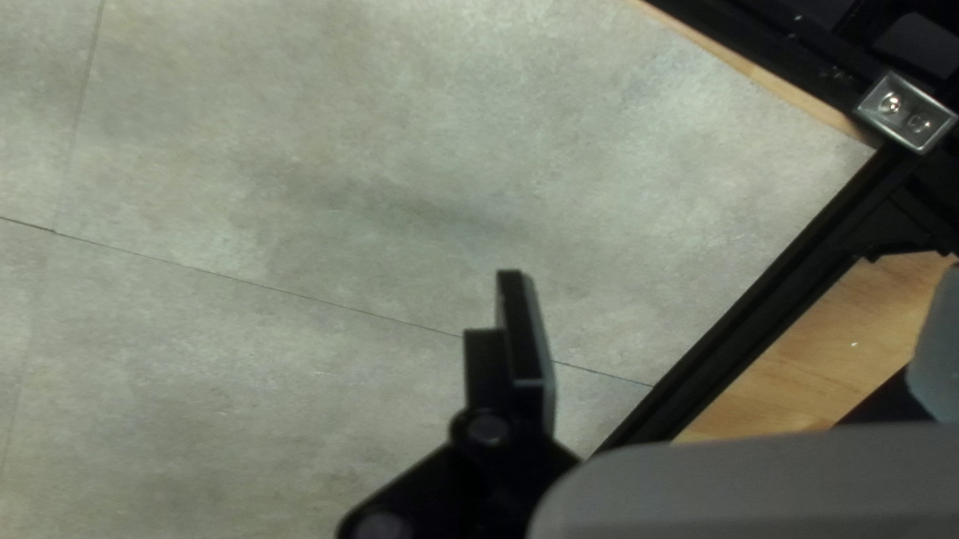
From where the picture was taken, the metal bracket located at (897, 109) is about 287 millimetres away.
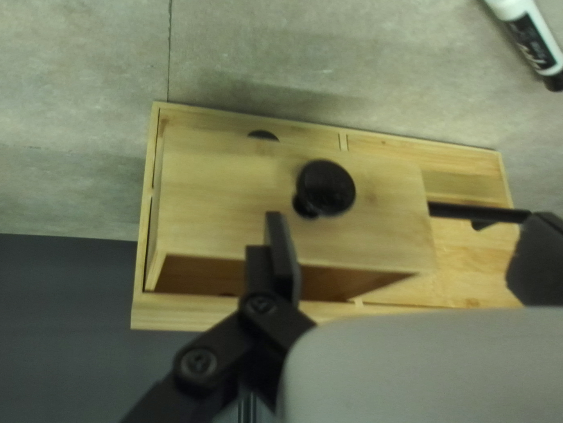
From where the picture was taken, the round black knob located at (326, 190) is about 215 millimetres away.
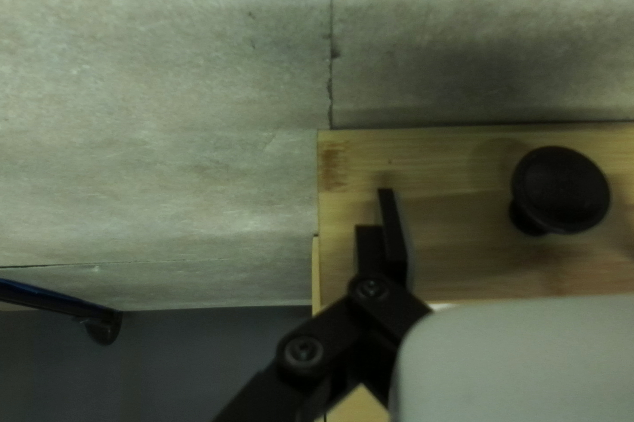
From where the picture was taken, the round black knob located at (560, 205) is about 150 millimetres away.
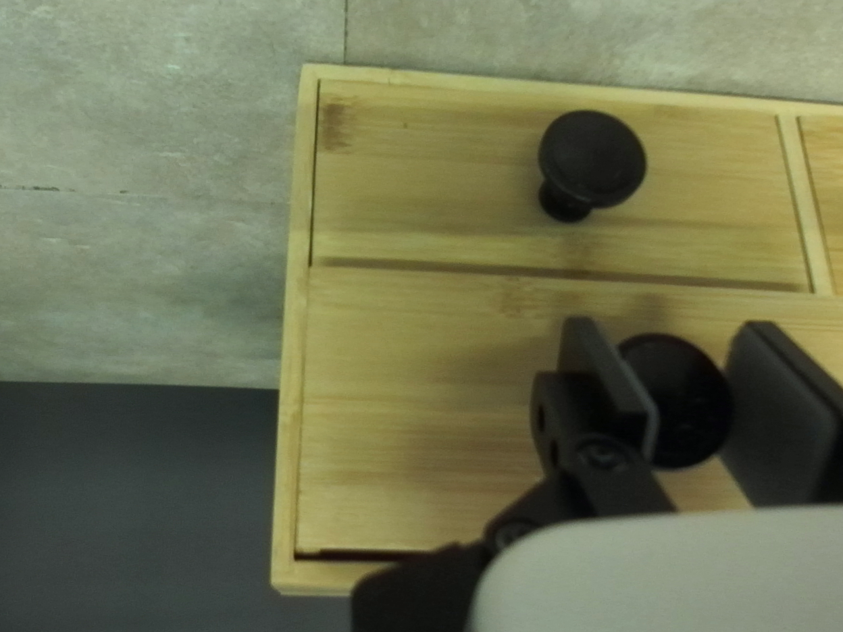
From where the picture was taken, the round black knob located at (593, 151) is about 204 millimetres away.
